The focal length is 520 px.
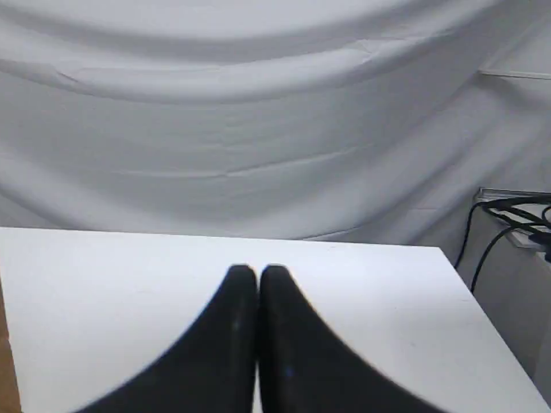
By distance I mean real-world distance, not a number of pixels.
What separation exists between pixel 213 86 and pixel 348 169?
1.248 feet

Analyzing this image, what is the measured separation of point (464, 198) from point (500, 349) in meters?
0.860

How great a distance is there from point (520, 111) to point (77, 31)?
3.274ft

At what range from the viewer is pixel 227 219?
1.269 meters

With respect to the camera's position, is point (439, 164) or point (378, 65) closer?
point (378, 65)

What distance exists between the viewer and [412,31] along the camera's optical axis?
104.4 centimetres

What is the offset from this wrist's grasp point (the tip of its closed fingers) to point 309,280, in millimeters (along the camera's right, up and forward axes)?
(43, -62, 490)

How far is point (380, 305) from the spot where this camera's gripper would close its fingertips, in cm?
47.4

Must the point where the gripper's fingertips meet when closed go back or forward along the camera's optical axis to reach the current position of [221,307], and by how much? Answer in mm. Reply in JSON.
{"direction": "back", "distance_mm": 28}

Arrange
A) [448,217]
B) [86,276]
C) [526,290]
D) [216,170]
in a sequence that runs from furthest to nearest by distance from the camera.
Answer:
[448,217] → [216,170] → [526,290] → [86,276]

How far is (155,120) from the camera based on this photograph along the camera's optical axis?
3.593 ft

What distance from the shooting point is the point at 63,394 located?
42.8 cm

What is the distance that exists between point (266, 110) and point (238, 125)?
0.226 ft

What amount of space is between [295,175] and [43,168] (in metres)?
0.566

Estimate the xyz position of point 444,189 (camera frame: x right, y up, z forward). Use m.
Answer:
(0.419, 0.043, 1.317)

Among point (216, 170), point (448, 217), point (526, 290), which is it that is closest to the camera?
point (526, 290)

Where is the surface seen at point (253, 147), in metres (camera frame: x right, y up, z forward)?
(-0.048, 0.132, 1.156)

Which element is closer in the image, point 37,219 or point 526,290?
point 526,290

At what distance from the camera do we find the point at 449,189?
1316mm

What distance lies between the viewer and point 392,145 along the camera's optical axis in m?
1.224

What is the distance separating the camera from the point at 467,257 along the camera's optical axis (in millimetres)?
1352

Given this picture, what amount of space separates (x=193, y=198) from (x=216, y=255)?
0.589m

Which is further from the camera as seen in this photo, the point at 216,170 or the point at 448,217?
the point at 448,217

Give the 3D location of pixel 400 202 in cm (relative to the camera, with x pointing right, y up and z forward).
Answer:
(31.0, 1.1, 130.9)

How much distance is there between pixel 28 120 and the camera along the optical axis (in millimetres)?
1081

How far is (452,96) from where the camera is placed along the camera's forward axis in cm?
120.0

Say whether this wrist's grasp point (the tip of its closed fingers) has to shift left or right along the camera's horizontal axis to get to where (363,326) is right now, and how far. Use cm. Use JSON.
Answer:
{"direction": "right", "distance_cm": 9.2}
